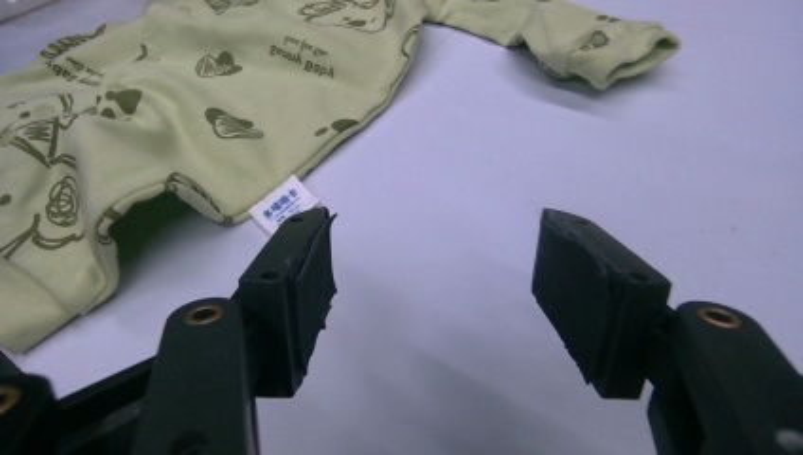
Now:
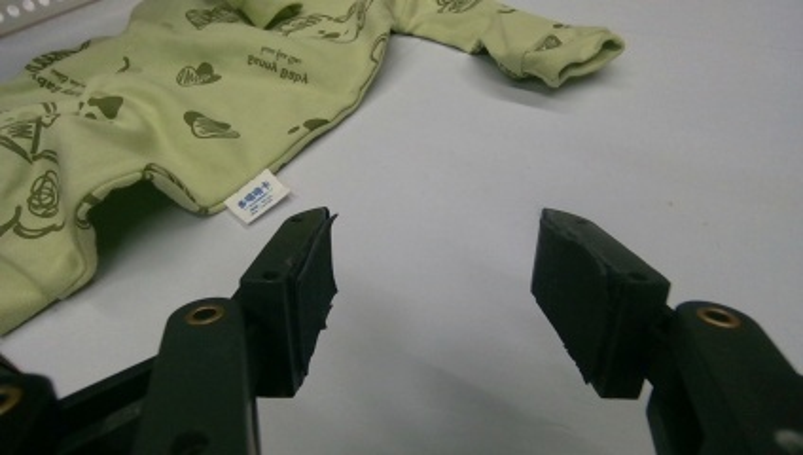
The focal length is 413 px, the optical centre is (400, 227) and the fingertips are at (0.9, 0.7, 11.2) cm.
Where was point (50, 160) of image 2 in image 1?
[68, 165]
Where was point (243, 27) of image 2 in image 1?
[264, 11]
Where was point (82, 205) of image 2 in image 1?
[103, 220]
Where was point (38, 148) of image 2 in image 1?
[56, 152]
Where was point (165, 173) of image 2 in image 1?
[189, 183]
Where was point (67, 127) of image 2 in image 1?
[85, 131]
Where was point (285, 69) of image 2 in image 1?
[309, 61]
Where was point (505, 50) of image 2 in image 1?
[548, 47]
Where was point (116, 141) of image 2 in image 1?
[136, 144]
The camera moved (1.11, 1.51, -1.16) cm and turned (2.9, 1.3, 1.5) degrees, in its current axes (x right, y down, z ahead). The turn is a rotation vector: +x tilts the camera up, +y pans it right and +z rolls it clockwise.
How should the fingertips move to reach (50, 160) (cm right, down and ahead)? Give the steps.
Same point in image 1: (68, 165)
Lens distortion: small
Without the rotation = (68, 165) rotated by (-2.9, -1.3, -1.5) degrees = (53, 194)
Shift in y = 194 - 160 = 34 px
Pixels from centre = 194 - 227 = -33 px
Depth = (focal length * move down - pixels from centre * move ahead) / shift = (413 * 1.51 - (-33) * (-1.16)) / 34 = (623.63 - 38.28) / 34 = 585.35 / 34 = 17.2 cm
Right of the camera: about -14.8 cm
Down from the camera: about -2.8 cm
From the fingertips = (right, down, depth) - fingertips = (-14.8, -2.8, 17.2) - (0.9, 0.7, 11.2) = (-15.7, -3.5, 6.0) cm
If I closed now, would that point be between the fingertips? no
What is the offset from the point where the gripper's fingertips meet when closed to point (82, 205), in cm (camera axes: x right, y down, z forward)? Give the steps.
Same point in image 1: (103, 220)
Lens distortion: small
Without the rotation = (103, 220) rotated by (-2.9, -1.3, -1.5) degrees = (88, 249)
Shift in y = 249 - 205 = 44 px
Pixels from centre = 249 - 227 = 22 px
Depth = (focal length * move down - pixels from centre * move ahead) / shift = (413 * 1.51 - 22 * (-1.16)) / 44 = (623.63 - (-25.52)) / 44 = 649.15 / 44 = 14.8 cm
Right of the camera = (x - centre x) * depth / focal length = (82 - 400) * 14.8 / 413 = -11.4 cm
Down from the camera = (y - centre y) * depth / focal length = (205 - 227) * 14.8 / 413 = -0.8 cm
From the fingertips = (right, down, depth) - fingertips = (-11.4, -0.8, 14.8) - (0.9, 0.7, 11.2) = (-12.3, -1.5, 3.6) cm
If I closed now, would that point be between the fingertips? no
